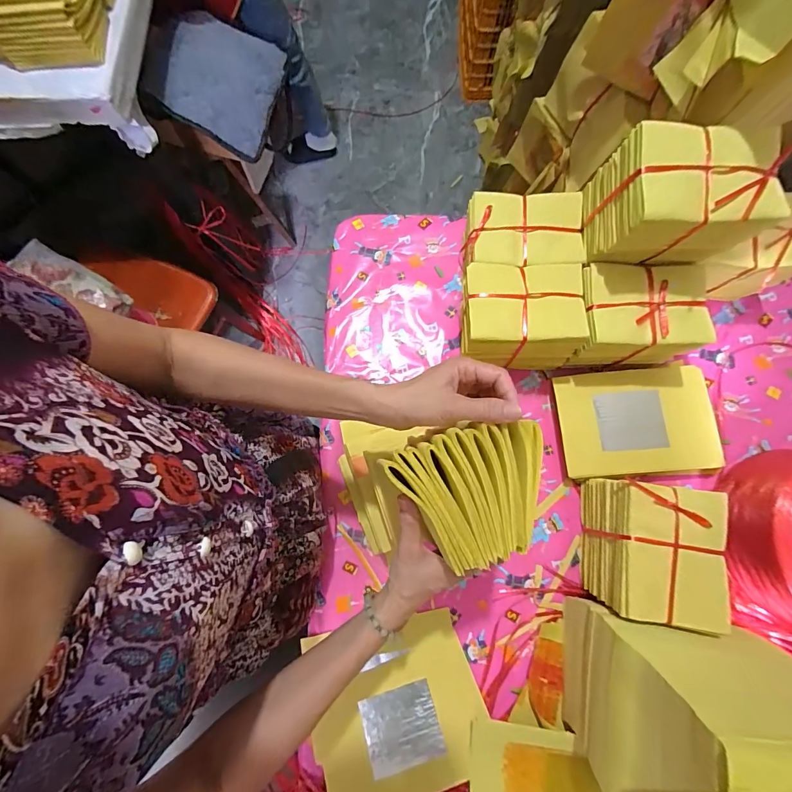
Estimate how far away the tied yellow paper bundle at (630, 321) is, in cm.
59.7
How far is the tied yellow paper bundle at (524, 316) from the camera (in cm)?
60.3
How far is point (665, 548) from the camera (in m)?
0.471
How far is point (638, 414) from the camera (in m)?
0.596
